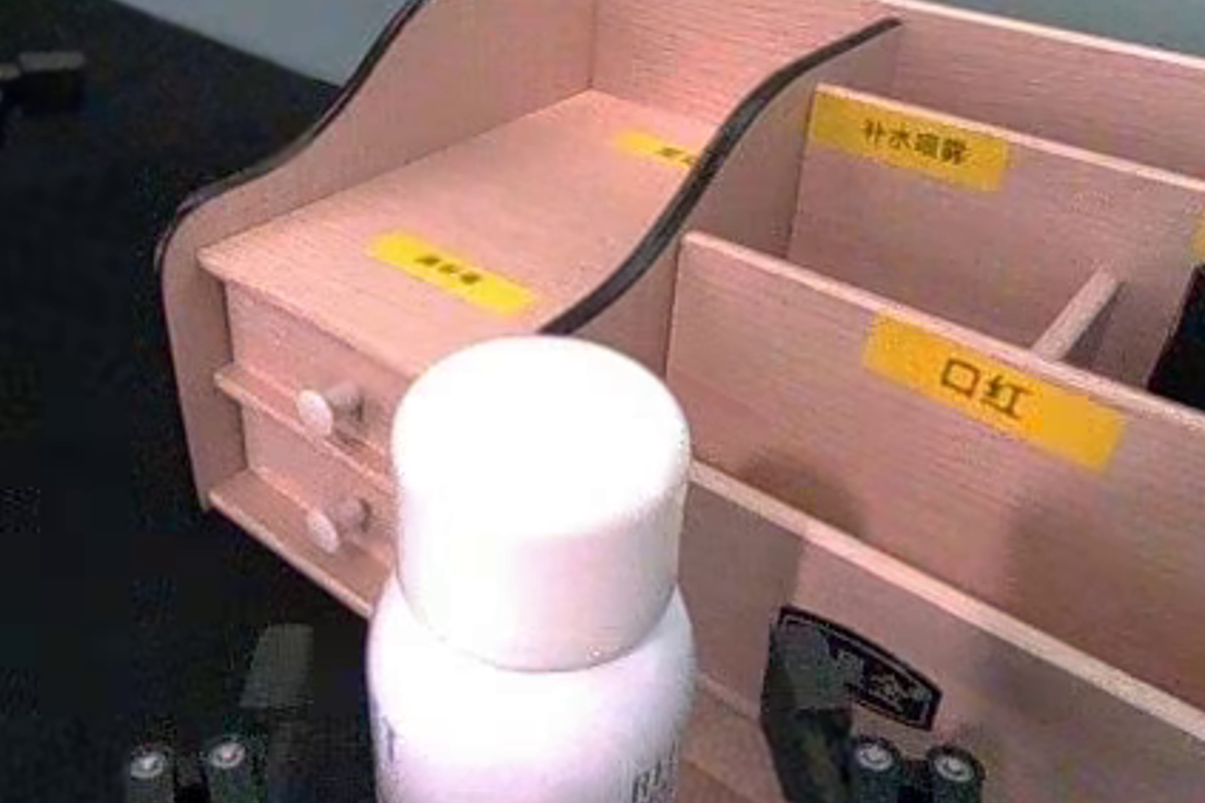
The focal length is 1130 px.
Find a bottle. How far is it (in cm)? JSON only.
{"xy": [531, 633], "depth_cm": 12.8}
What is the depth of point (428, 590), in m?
0.132
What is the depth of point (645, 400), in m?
0.134
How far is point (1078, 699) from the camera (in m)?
0.172
